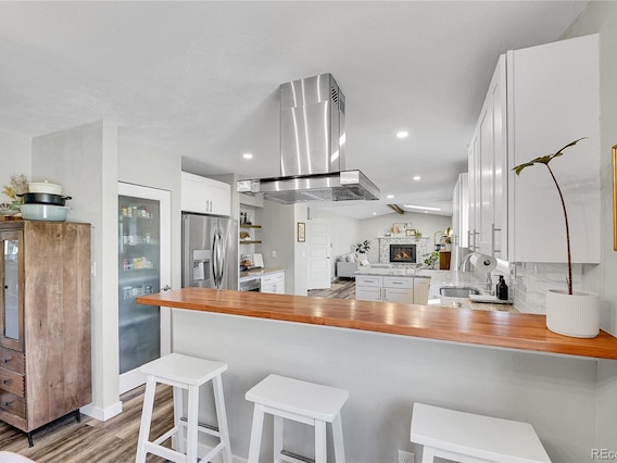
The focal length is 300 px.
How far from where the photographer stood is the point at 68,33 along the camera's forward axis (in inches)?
57.3

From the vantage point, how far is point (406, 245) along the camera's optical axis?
12.4m

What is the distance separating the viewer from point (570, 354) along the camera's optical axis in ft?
3.38

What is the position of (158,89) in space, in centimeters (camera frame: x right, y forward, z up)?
(-99, 201, 93)

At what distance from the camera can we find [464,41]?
1483 mm

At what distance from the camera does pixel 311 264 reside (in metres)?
8.84

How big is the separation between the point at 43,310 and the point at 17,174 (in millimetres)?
1471

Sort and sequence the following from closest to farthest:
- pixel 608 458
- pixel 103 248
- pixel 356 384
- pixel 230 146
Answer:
pixel 608 458, pixel 356 384, pixel 103 248, pixel 230 146

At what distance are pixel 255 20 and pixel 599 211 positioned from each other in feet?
5.34

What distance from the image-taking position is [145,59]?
166 centimetres

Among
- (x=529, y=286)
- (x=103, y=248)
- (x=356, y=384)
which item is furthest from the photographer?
(x=103, y=248)

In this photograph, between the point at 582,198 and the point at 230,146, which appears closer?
the point at 582,198

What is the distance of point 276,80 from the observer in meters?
1.88

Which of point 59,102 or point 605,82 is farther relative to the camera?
point 59,102

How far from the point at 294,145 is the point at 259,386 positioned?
4.75 ft

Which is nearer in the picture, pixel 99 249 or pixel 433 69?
pixel 433 69

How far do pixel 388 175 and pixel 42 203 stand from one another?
407 centimetres

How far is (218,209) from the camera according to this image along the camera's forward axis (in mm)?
4284

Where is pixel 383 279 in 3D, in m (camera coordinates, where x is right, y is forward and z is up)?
(1.33, 5.25, -0.85)

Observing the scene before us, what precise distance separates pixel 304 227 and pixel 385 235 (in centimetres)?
697

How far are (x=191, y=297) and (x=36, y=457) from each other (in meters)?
1.58

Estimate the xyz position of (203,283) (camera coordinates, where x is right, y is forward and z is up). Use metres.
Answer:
(-1.32, 3.84, -0.65)

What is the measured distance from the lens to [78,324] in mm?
2514
